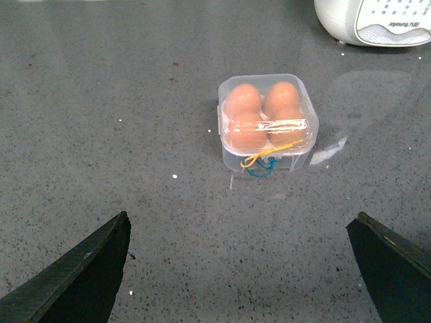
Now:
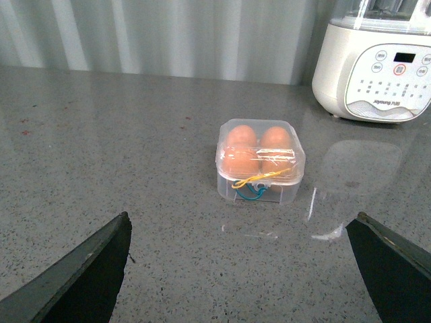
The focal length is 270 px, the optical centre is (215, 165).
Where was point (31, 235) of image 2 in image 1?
[41, 242]
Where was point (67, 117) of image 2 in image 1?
[36, 79]
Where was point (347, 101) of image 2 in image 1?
[358, 27]
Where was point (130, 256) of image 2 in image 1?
[148, 253]
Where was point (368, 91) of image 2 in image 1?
[383, 12]
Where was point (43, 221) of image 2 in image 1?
[48, 223]
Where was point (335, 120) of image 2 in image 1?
[340, 47]
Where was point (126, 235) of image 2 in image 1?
on the gripper
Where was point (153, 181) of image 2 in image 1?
[153, 157]
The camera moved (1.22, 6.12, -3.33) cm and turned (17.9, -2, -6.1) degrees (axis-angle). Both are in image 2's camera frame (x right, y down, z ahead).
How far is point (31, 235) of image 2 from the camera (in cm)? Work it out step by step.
Same point in image 1: (41, 242)
Lens distortion: small
With the camera's turn undone = (41, 242) rotated by (-17.9, 2, 6.1) degrees = (18, 320)
Shift in y = 320 − 235 = 85 px
Pixels from centre = 320 − 165 = 155 px
Depth = (focal length × move down − pixels from centre × move ahead) ÷ shift = (270 × 6.12 − 155 × (-3.33)) ÷ 85 = (1652.4 − (-516.15)) ÷ 85 = 2168.55 ÷ 85 = 25.5 cm
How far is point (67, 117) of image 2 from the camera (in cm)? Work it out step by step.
Same point in image 1: (36, 79)
Lens distortion: small
With the camera's turn undone = (36, 79) rotated by (-17.9, 2, 6.1) degrees = (64, 150)
Shift in y = 150 − 117 = 33 px
Pixels from centre = 150 − 165 = -15 px
Depth = (focal length × move down − pixels from centre × move ahead) ÷ shift = (270 × 6.12 − (-15) × (-3.33)) ÷ 33 = (1652.4 − 49.95) ÷ 33 = 1602.45 ÷ 33 = 48.6 cm
